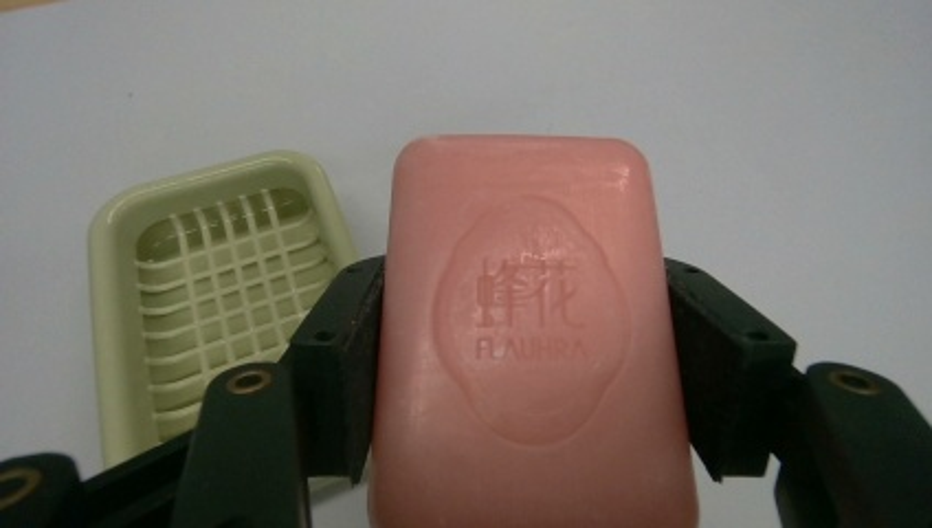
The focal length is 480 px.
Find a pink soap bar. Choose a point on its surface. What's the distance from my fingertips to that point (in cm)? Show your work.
Where the fingertips would meet: at (509, 291), depth ≈ 11.2 cm
Pink soap bar: at (533, 423), depth ≈ 6.6 cm
Forward = object depth - fingertip depth = 6.6 - 11.2 = -4.6 cm
Right of the fingertips ≈ -0.1 cm
Down from the fingertips ≈ 1.5 cm
Straight-line distance = √(forward² + right² + down²) = √((-4.6)² + (-0.1)² + 1.5²) = 4.8 cm
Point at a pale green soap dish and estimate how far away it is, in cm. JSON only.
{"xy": [220, 245], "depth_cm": 18.2}
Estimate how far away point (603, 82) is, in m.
0.263
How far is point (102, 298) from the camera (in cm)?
15.3
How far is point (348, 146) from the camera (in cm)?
23.0
